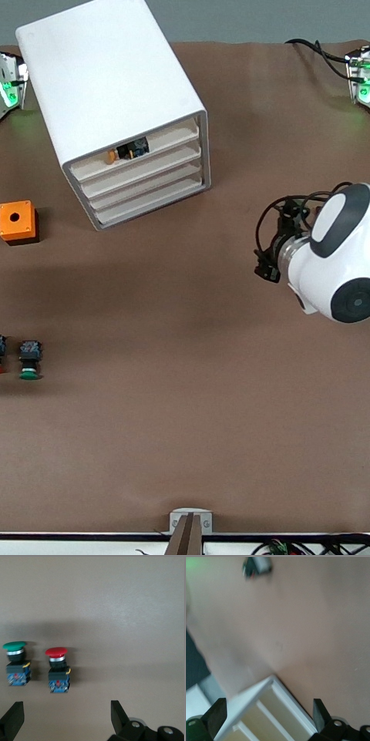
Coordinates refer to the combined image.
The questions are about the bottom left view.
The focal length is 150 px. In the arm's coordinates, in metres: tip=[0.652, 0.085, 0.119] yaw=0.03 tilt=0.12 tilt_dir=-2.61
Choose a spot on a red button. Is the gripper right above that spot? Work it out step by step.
Red button: pixel (58, 668)
Spot straight below the gripper: (78, 668)
Gap right in the image ≈ -0.033 m
Gap up in the image ≈ 0.008 m
Image right, in the arm's axes = (cos(yaw), sin(yaw)) = (cos(0.03), sin(0.03)) = (1.000, 0.030)
Image up, in the arm's axes = (-sin(yaw), cos(yaw)) = (-0.030, 1.000)
Move = gap right * image right + gap up * image up = -0.033 * (1.000, 0.030) + 0.008 * (-0.030, 1.000) = (-0.033, 0.007) m
Target = tip + move = (0.652, 0.085) + (-0.033, 0.007) = (0.619, 0.092) m
Distance to move = sqrt((-0.033)^2 + 0.007^2) = 0.034 m
Lined up (within 0.02 m)? 0.034 >= 0.02, so no
